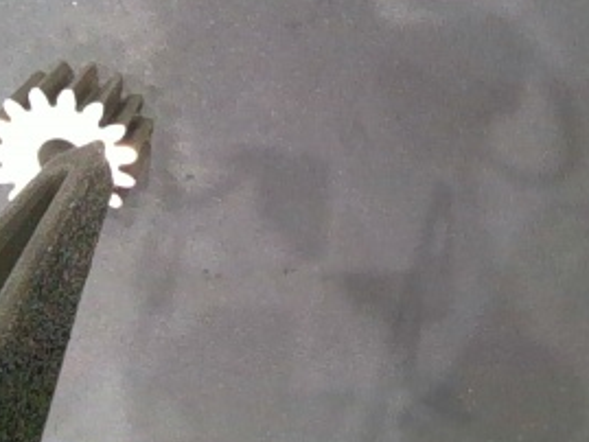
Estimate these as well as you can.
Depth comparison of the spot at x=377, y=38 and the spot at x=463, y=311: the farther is the spot at x=463, y=311.
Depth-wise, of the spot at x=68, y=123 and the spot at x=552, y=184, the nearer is the spot at x=68, y=123.
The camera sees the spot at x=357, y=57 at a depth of 25.3 centimetres.
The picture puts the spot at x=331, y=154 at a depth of 27.2 centimetres.
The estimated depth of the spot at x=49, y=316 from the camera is 10.0 centimetres.
